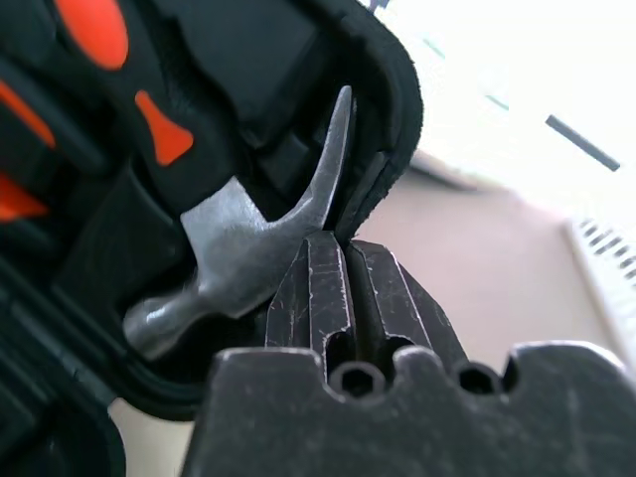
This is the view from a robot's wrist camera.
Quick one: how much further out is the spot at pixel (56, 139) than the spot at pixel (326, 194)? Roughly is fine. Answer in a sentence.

The spot at pixel (56, 139) is farther by 25 millimetres.

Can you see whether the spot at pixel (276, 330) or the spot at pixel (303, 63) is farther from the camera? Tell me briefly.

The spot at pixel (303, 63), I'd say.

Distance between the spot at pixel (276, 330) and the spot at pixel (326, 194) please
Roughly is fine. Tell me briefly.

roughly 52 millimetres

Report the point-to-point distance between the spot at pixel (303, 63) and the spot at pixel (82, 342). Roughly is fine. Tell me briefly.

112 millimetres

